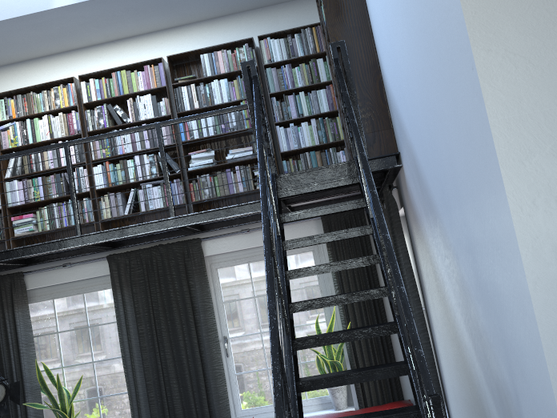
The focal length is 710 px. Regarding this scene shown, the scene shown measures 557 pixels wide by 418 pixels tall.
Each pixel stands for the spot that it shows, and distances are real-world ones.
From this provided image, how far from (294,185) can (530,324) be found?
2663 mm

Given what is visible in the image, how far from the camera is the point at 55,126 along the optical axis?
22.3 ft

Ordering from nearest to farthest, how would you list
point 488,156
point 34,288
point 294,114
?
point 488,156
point 294,114
point 34,288

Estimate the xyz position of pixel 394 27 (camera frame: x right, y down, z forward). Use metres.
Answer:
(0.61, -0.95, 3.70)

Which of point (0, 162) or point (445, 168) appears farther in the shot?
point (0, 162)

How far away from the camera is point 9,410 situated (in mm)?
6794

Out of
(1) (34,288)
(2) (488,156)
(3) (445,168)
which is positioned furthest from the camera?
(1) (34,288)

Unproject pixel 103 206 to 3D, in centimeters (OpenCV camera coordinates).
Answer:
(-166, -3, 669)

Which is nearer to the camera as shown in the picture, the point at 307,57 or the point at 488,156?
the point at 488,156

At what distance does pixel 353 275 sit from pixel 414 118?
10.3 ft

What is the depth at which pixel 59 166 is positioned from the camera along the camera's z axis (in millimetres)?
6781

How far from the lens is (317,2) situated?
6.09 meters

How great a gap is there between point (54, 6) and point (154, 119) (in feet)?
4.52

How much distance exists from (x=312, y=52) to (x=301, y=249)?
1878 millimetres

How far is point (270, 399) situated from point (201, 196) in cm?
202

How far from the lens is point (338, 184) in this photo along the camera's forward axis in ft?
14.9

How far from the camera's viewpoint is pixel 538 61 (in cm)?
212

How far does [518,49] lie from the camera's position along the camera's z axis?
6.98ft

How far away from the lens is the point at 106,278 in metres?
7.03

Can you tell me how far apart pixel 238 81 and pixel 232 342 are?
250 centimetres

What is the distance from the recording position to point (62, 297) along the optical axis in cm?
705

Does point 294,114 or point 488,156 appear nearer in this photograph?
point 488,156

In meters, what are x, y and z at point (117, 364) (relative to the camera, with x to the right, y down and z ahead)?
(-1.58, 1.52, 6.97)
